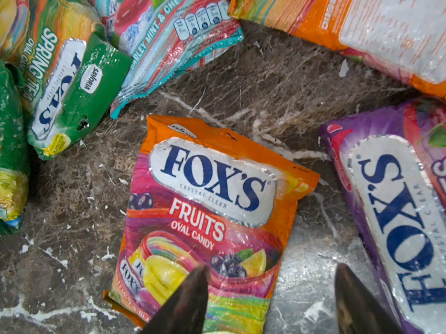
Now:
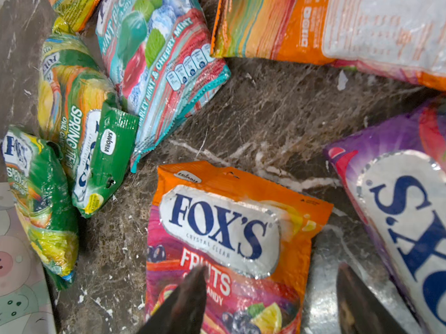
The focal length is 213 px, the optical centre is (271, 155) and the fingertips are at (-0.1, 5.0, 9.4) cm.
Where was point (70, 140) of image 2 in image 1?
[35, 67]
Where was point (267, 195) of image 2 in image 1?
[263, 158]
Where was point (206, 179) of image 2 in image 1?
[202, 136]
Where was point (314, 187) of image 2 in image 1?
[305, 158]
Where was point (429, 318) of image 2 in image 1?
[387, 261]
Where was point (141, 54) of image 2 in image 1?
out of view
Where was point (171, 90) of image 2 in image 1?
[176, 38]
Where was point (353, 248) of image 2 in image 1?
[330, 212]
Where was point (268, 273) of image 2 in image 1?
[261, 223]
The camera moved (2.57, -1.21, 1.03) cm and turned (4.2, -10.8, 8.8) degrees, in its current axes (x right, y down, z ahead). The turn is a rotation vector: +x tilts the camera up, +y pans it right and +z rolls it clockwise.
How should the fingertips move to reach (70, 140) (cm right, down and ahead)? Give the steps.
Same point in image 1: (35, 67)
Lens distortion: small
Corrected for the turn = (35, 67) rotated by (-4.2, 10.8, -8.8) degrees = (106, 125)
Disparity in x = 106 - 70 = 36 px
Pixels from centre = 106 - 271 = -165 px
Depth = (focal length * move right - pixels from centre * move ahead) / disparity = (213 * 2.57 - (-165) * 1.03) / 36 = (547.41 - (-169.95)) / 36 = 717.36 / 36 = 19.9 cm
Right of the camera = (x - centre x) * depth / focal length = (70 - 271) * 19.9 / 213 = -18.8 cm
Down from the camera = (y - centre y) * depth / focal length = (140 - 155) * 19.9 / 213 = -1.4 cm
From the fingertips = (right, down, depth) - fingertips = (-18.8, -1.4, 19.9) - (-0.1, 5.0, 9.4) = (-18.7, -6.4, 10.5) cm
Would the fingertips close on that exact spot? no
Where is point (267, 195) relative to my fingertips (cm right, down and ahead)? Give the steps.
Same point in image 1: (263, 158)
Lens distortion: small
Corrected for the turn = (263, 158) rotated by (-4.2, 10.8, -8.8) degrees = (305, 172)
Disparity in x = 305 - 267 = 38 px
Pixels from centre = 305 - 271 = 34 px
Depth = (focal length * move right - pixels from centre * move ahead) / disparity = (213 * 2.57 - 34 * 1.03) / 38 = (547.41 - 35.02) / 38 = 512.39 / 38 = 13.5 cm
Right of the camera = (x - centre x) * depth / focal length = (267 - 271) * 13.5 / 213 = -0.3 cm
Down from the camera = (y - centre y) * depth / focal length = (195 - 155) * 13.5 / 213 = 2.5 cm
From the fingertips = (right, down, depth) - fingertips = (-0.3, 2.5, 13.5) - (-0.1, 5.0, 9.4) = (-0.2, -2.5, 4.1) cm
Would the fingertips close on that exact spot? no
